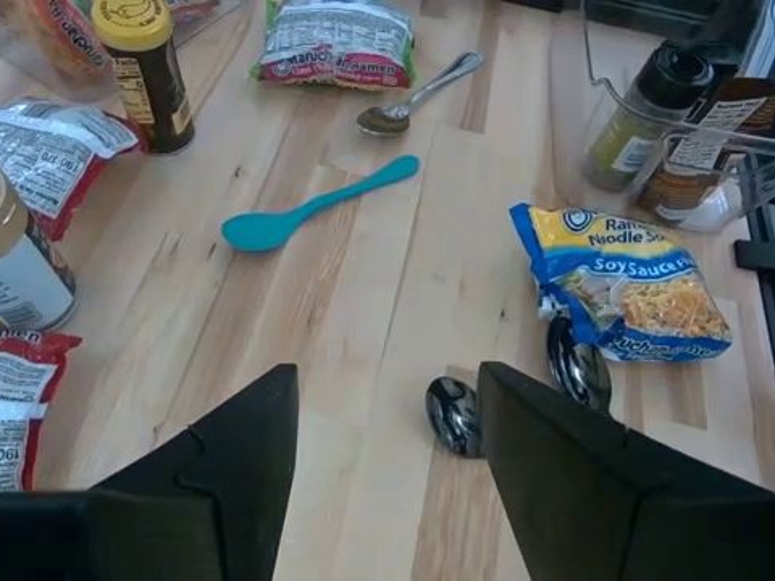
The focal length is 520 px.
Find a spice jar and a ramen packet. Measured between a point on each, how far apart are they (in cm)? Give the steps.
Spice jar: pixel (142, 23), depth ≈ 33.5 cm
Ramen packet: pixel (620, 281), depth ≈ 34.2 cm
Offset in the image plane ≈ 35.4 cm
Depth offset = 34.2 − 33.5 = 0.7 cm
Straight-line distance = √(offset in the image plane² + depth offset²) = √(35.4² + 0.7²) = 35.4 cm
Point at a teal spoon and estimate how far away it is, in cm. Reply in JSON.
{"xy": [257, 231], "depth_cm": 38.4}
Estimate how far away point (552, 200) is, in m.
0.434
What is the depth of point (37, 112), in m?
0.368
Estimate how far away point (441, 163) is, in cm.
44.4
